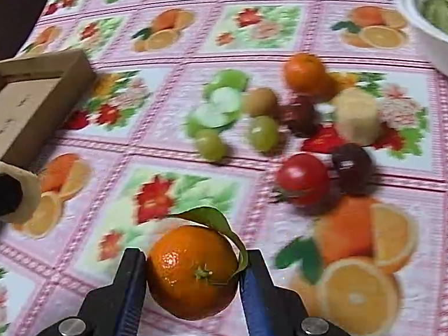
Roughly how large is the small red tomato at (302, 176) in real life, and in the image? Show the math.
True size ≈ 3.2 cm
Opposite edges: (298, 153), (307, 206)
Size in the image = √((307 - 298)² + (206 - 153)²) = 54 px
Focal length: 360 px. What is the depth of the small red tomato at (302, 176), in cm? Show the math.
Distance = focal length × true size / size in the image = 360 × 3.2 / 54 = 21.3 cm
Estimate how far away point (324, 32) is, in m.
0.318
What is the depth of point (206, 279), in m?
0.111
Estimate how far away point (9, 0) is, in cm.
124.6
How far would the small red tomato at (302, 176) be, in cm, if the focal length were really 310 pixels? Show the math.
Distance = focal length × true size / size in the image = 310 × 3.2 / 54 = 18.4 cm
